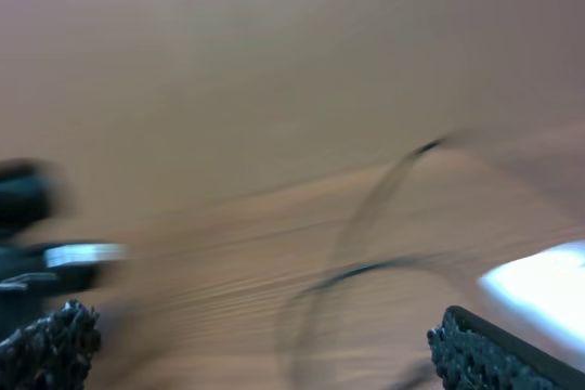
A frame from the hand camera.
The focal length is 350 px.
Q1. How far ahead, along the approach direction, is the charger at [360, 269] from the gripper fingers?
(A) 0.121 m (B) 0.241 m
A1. (B) 0.241 m

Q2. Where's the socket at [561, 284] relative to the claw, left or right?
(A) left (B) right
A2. (B) right

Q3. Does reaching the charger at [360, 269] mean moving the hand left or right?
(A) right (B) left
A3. (A) right

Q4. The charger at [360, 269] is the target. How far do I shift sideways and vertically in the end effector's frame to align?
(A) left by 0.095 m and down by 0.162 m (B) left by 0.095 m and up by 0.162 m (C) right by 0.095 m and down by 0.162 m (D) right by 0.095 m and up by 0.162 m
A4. (C) right by 0.095 m and down by 0.162 m

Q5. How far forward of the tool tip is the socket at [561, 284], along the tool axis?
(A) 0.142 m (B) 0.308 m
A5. (A) 0.142 m

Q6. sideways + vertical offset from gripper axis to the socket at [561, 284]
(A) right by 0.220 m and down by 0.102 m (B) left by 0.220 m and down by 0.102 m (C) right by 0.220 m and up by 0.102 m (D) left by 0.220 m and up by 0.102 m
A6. (A) right by 0.220 m and down by 0.102 m

